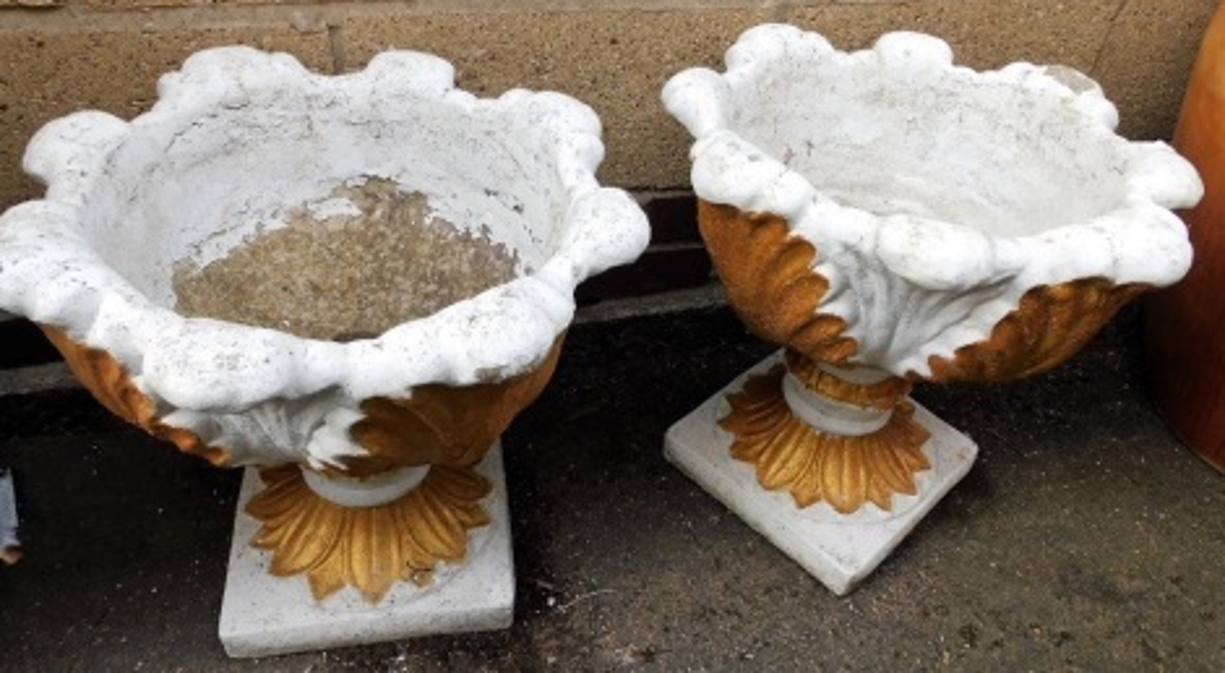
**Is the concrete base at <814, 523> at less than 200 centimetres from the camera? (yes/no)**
yes

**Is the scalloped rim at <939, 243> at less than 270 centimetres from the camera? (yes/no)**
yes

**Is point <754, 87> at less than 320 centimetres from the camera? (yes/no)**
yes

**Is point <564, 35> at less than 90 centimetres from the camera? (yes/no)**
no

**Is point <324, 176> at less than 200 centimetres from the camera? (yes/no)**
yes

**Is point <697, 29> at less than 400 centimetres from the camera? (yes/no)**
yes

